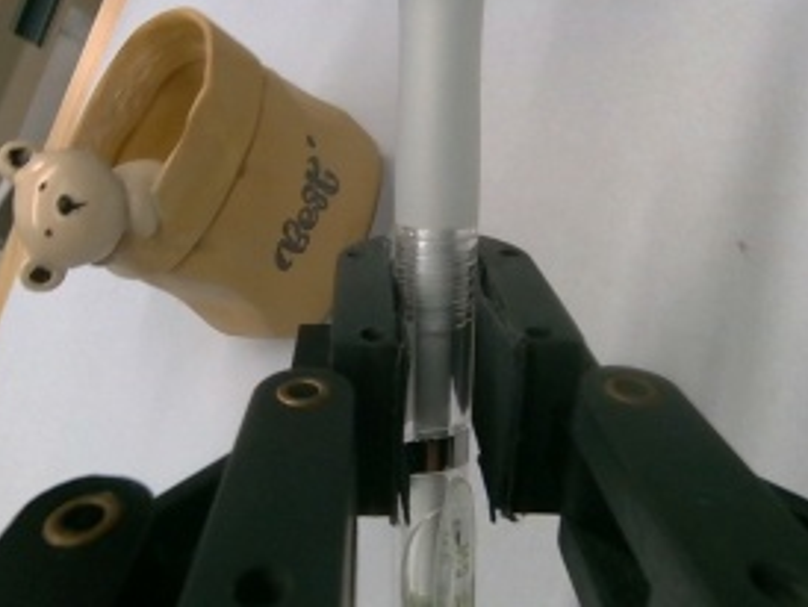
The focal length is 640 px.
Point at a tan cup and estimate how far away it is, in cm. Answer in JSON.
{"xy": [269, 181], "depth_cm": 17.7}
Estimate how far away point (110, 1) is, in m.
0.490
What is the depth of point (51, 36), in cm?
140.2
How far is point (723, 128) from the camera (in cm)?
15.4
